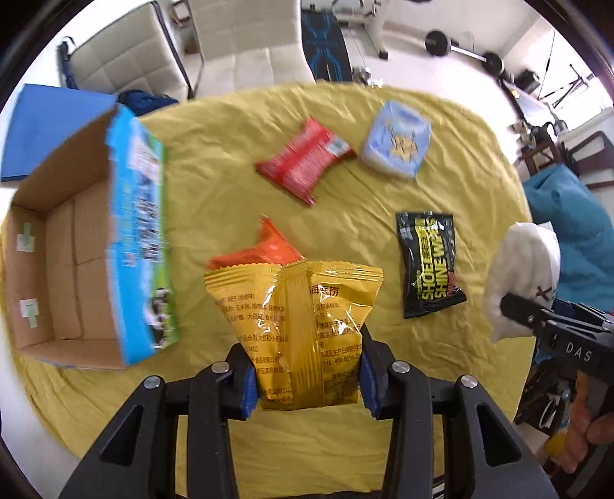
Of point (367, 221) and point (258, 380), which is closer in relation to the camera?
point (258, 380)

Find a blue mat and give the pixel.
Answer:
(50, 127)

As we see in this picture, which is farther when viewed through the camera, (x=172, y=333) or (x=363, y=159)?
(x=363, y=159)

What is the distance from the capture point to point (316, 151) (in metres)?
0.268

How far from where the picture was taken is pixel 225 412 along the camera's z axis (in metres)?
0.060

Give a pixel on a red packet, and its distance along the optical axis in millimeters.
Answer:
(303, 163), 267 millimeters

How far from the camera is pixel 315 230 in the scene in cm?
28.7

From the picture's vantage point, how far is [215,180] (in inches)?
10.95

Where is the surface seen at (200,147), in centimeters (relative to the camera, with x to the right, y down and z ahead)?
(-15.2, -15.8, 27.6)

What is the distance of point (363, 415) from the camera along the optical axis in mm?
272

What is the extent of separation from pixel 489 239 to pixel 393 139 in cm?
21.4

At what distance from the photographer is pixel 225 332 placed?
0.265 meters

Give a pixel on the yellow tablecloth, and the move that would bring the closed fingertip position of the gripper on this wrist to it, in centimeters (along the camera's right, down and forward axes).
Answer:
[461,154], offset (24.9, -21.0, 16.8)

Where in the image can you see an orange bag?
(265, 250)

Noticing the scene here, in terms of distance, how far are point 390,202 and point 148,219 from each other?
1.014 feet

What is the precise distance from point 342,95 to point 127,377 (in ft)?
1.803

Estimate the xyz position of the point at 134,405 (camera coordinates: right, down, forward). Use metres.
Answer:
(-0.055, 0.046, 0.048)

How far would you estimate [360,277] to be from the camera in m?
0.097

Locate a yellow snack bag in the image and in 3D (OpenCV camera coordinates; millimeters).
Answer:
[297,326], at (-4, 25, 87)

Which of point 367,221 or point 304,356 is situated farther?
point 367,221

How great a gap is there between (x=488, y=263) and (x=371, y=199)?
0.696 feet

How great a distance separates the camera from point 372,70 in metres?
1.124

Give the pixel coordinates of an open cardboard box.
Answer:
(77, 250)
